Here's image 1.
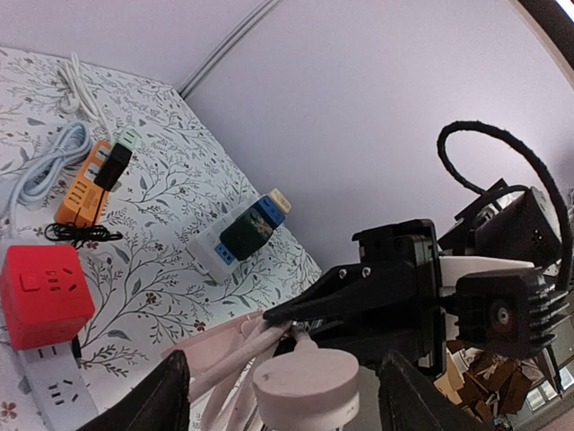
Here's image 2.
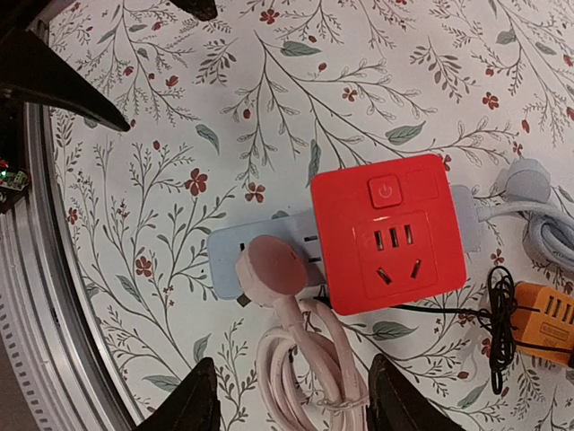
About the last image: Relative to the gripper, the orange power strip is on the right.
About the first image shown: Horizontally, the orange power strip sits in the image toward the left.
